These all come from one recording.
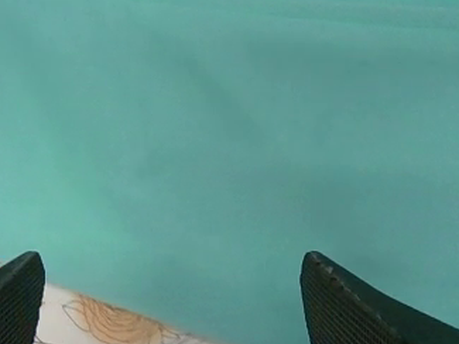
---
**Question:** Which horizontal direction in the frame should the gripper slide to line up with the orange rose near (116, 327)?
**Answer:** left

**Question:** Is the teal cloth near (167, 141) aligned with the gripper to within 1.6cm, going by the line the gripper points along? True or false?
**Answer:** false

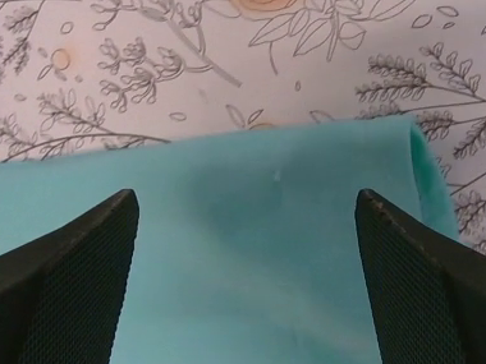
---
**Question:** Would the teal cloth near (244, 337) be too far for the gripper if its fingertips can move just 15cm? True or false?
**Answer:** false

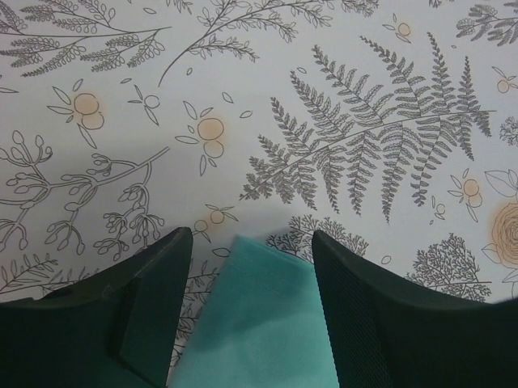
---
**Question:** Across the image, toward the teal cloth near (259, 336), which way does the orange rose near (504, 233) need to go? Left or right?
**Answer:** left

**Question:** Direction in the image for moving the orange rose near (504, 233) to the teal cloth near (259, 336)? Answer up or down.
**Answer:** down

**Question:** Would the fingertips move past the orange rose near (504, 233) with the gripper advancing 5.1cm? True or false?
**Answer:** true

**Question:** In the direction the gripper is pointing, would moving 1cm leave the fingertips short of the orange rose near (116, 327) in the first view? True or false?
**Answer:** true

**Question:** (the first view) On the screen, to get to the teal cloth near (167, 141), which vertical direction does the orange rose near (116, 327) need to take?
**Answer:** up

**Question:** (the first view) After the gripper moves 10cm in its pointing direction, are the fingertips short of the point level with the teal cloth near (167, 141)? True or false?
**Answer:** false

